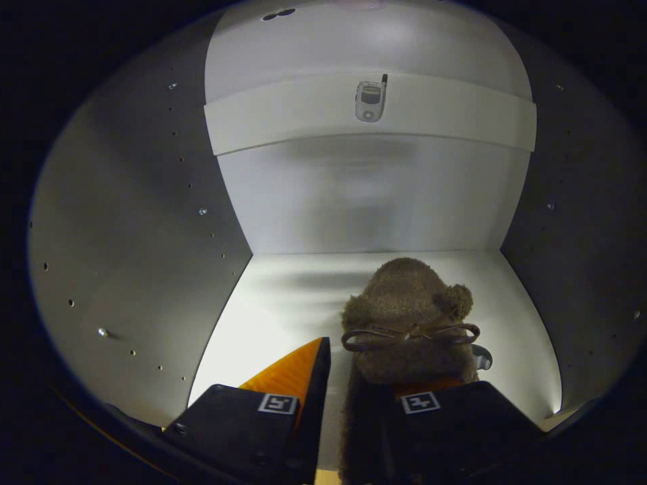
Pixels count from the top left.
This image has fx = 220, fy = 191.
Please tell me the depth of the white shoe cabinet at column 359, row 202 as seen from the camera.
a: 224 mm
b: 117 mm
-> a
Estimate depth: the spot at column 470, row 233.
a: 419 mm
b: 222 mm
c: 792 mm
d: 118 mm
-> b
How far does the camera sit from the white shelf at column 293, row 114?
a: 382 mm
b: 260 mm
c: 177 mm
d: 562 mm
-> c
